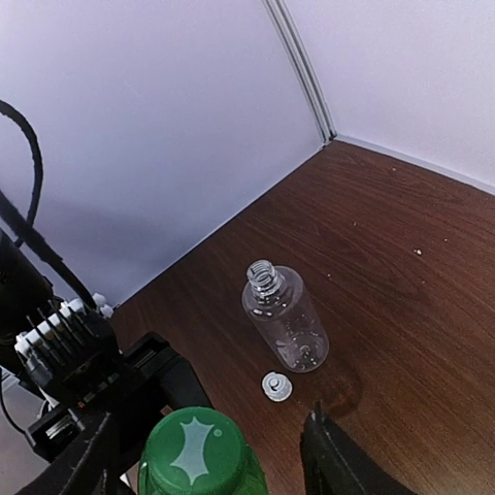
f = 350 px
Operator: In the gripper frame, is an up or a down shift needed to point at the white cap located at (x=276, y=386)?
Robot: down
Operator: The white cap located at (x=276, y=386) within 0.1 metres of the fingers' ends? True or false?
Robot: false
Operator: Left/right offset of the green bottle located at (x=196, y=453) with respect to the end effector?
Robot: left 0.004 metres
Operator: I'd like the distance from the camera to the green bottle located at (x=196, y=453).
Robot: 0.083 metres
